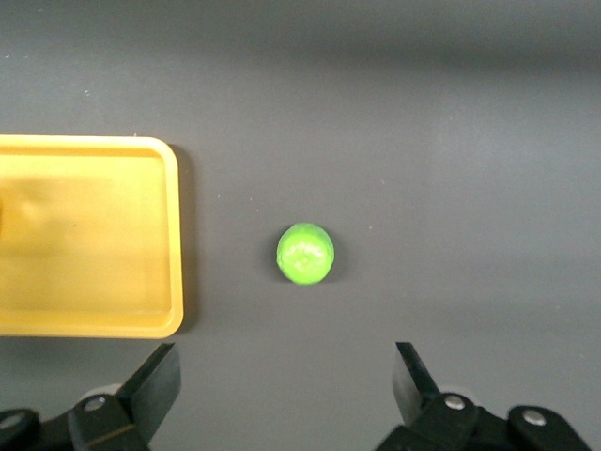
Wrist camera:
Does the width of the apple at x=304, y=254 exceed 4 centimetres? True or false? True
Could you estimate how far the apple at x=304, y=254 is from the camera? 42.7 centimetres
